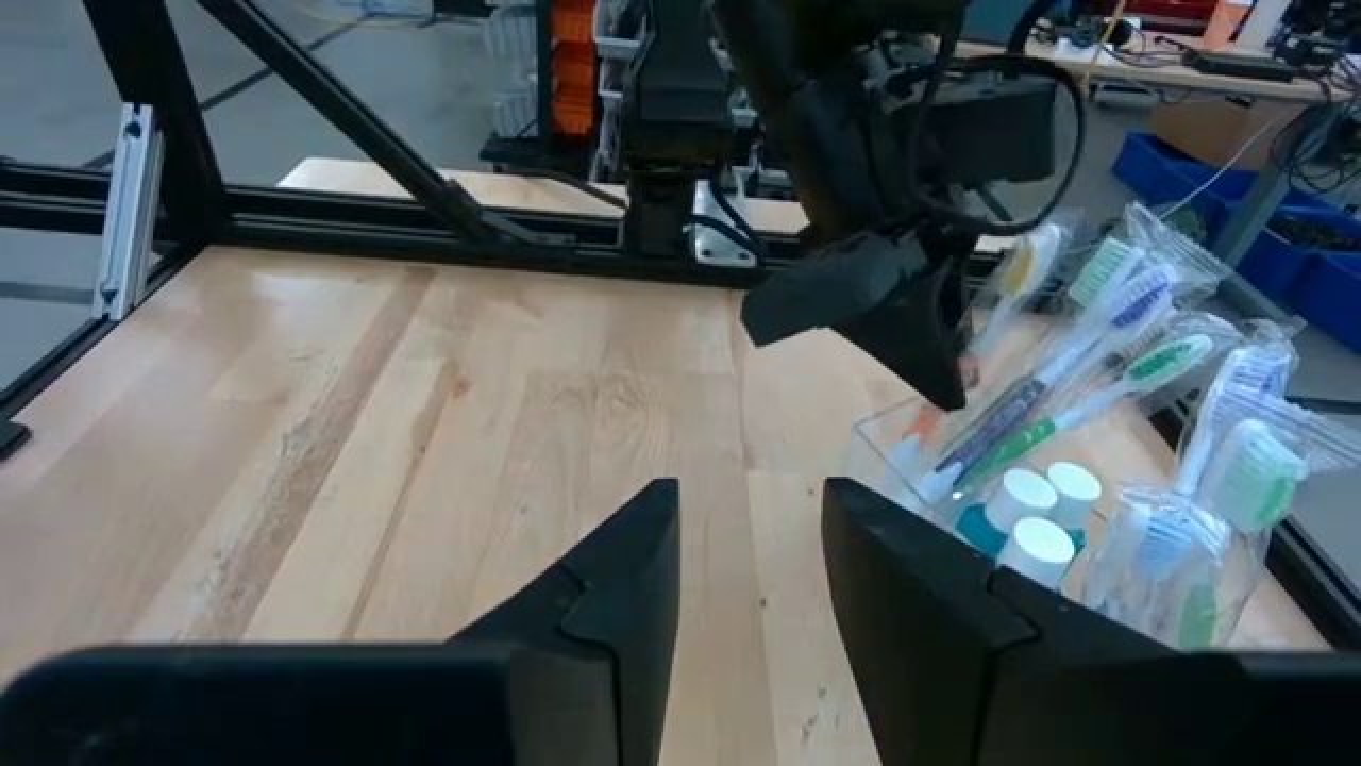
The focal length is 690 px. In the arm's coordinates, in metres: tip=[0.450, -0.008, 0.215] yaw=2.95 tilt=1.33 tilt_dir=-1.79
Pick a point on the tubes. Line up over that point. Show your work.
Tubes: at (1043, 501)
Spot straight below the gripper: below the image
Gap right in the image ≈ 0.150 m
Gap up in the image ≈ 0.127 m
Image right, in the arm's axes = (cos(yaw), sin(yaw)) = (cos(2.95), sin(2.95)) = (-0.982, 0.190)
Image up, in the arm's axes = (-sin(yaw), cos(yaw)) = (-0.190, -0.982)
Move = gap right × image right + gap up × image up = 0.150 × (-0.982, 0.190) + 0.127 × (-0.190, -0.982) = (-0.171, -0.096) m
Target = tip + move = (0.450, -0.008) + (-0.171, -0.096) = (0.279, -0.104) m
Length of the move = √((-0.171)² + (-0.096)²) = 0.196 m
Already lined up (within 0.02 m)? 0.196 ≥ 0.02, so no
